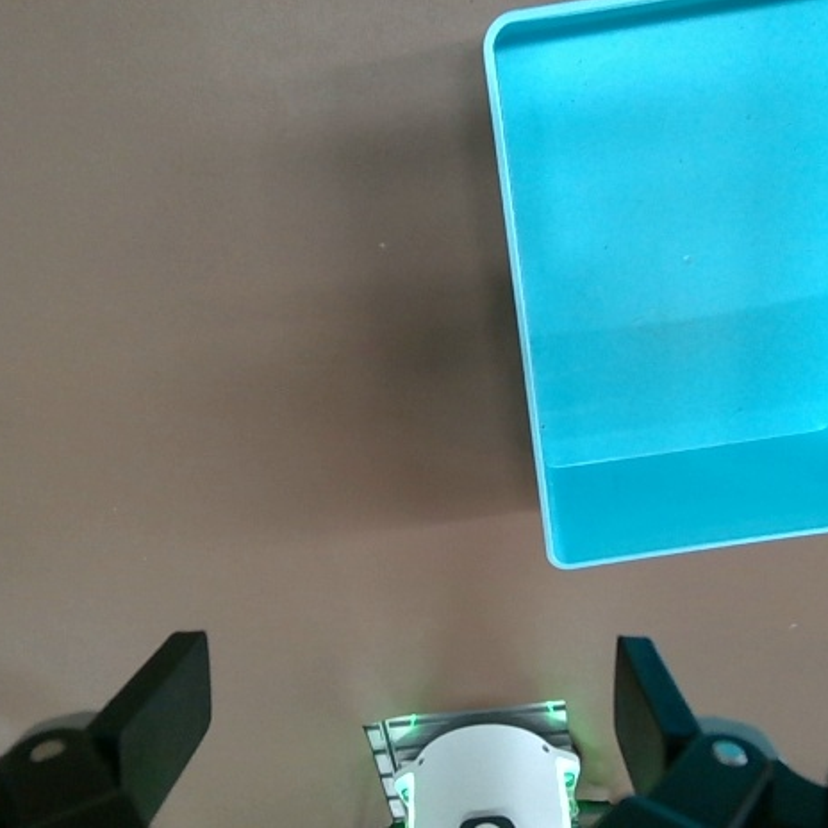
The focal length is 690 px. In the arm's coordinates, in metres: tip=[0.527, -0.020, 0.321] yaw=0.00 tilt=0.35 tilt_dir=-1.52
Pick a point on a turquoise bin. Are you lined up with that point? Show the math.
Turquoise bin: pixel (752, 159)
Going straight down, the gripper lands at: (431, 271)
Offset right in the picture ≈ 0.199 m
Offset up in the picture ≈ 0.068 m
Picture right, in the arm's axes = (cos(yaw), sin(yaw)) = (cos(0.00), sin(0.00)) = (1.000, 0.000)
Picture up, in the arm's axes = (-sin(yaw), cos(yaw)) = (0.000, 1.000)
Move = offset right × picture right + offset up × picture up = 0.199 × (1.000, 0.000) + 0.068 × (0.000, 1.000) = (0.199, 0.068) m
Target = tip + move = (0.527, -0.020) + (0.199, 0.068) = (0.726, 0.048) m
Length of the move = √(0.199² + 0.068²) = 0.210 m
Lined up (within 0.02 m)? 0.210 ≥ 0.02, so no
